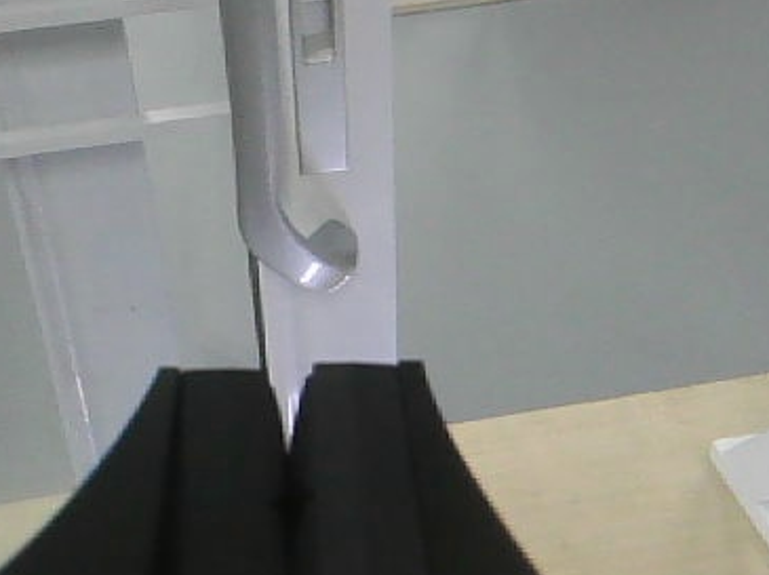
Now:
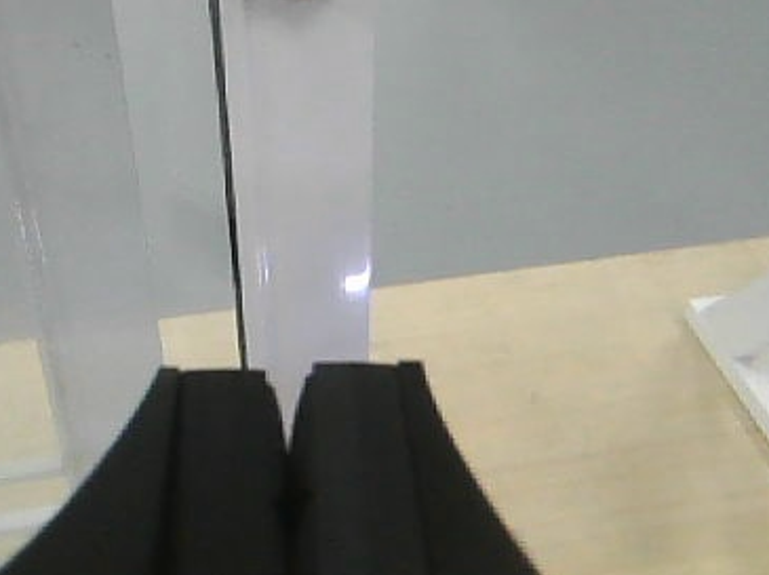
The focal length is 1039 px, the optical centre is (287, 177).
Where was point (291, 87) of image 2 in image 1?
[324, 342]
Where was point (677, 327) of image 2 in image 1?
[702, 469]
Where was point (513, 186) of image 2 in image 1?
[537, 319]
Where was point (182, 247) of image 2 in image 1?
hidden
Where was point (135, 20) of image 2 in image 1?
[187, 291]
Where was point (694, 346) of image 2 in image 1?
[719, 487]
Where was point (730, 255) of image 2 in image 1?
[751, 391]
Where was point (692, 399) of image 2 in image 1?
[719, 543]
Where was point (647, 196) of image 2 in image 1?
[669, 328]
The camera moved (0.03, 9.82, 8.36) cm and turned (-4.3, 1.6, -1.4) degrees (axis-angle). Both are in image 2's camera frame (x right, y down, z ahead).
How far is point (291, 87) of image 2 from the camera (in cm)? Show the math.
In image 1: (324, 342)
Lens distortion: small
Corrected for the turn = (324, 342) rotated by (4.3, -1.6, 1.4) degrees = (292, 263)
Disparity in y = 263 - 87 = 176 px
Pixels from centre = 263 - 177 = 86 px
Depth = (focal length * move down - pixels from centre * move ahead) / disparity = (1039 * 9.82 - 86 * 8.36) / 176 = (10202.98 - 718.96) / 176 = 9484.02 / 176 = 53.9 cm
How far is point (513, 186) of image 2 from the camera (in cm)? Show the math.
In image 1: (537, 319)
Lens distortion: small
Corrected for the turn = (537, 319) rotated by (4.3, -1.6, 1.4) degrees = (502, 245)
Disparity in y = 245 - 186 = 59 px
Pixels from centre = 245 - 177 = 68 px
Depth = (focal length * move down - pixels from centre * move ahead) / disparity = (1039 * 9.82 - 68 * 8.36) / 59 = (10202.98 - 568.48) / 59 = 9634.5 / 59 = 163.3 cm
